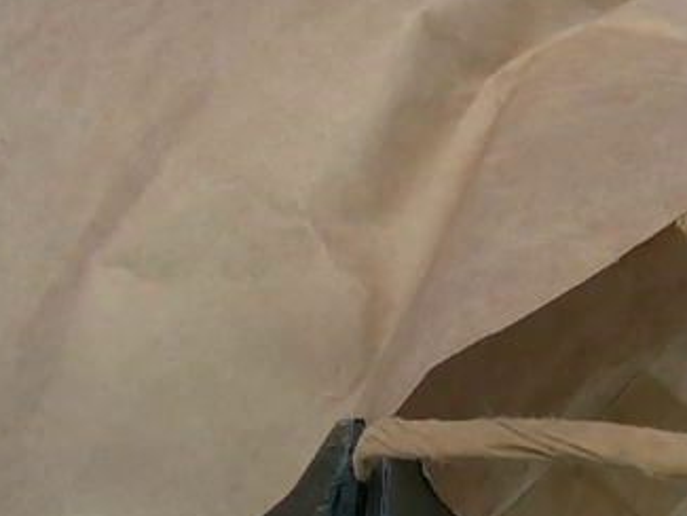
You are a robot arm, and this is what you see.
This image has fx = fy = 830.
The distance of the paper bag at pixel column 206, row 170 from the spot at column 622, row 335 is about 16 cm.
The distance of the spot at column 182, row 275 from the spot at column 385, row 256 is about 5 cm.
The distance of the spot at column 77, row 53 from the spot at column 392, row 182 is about 11 cm.
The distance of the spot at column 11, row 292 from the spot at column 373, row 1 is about 13 cm.
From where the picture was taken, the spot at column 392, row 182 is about 22 cm away.
